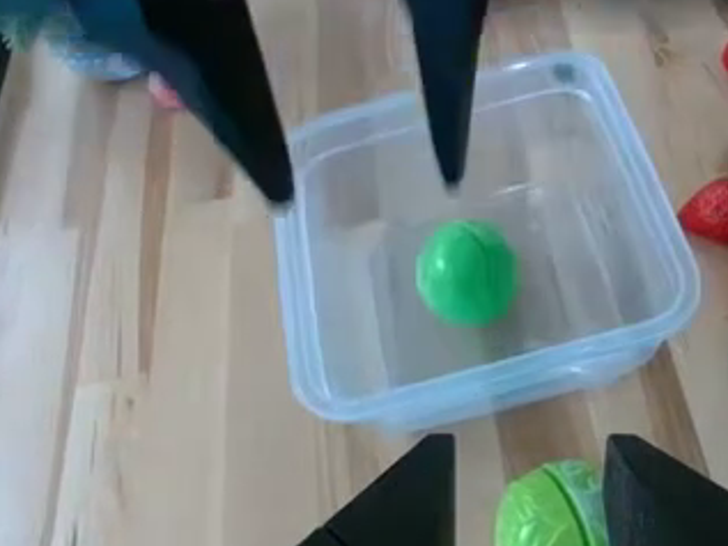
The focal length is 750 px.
Quick check: the green ball at (467, 260) wider than 10 cm?
A) No
B) Yes
A)
